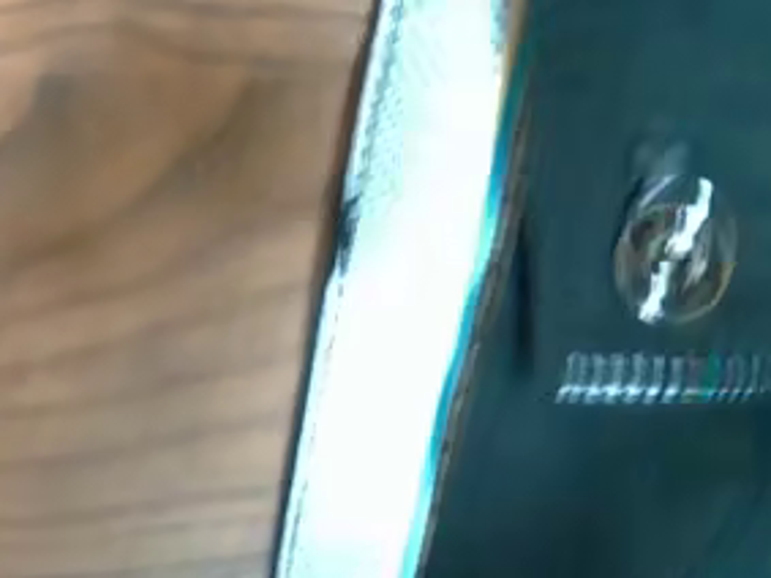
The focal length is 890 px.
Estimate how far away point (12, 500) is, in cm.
14.6
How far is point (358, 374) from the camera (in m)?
0.14
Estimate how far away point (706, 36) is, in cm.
12.7
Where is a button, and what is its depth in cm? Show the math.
Pixel: (677, 235)
Endpoints: (649, 322), (706, 177)
Size in pixels = √((706 - 649)² + (322 - 177)²) = 156 px
Real size ≈ 2.3 cm
Depth = focal length · real size / size in pixels = 890 · 2.3 / 156 = 13.1 cm
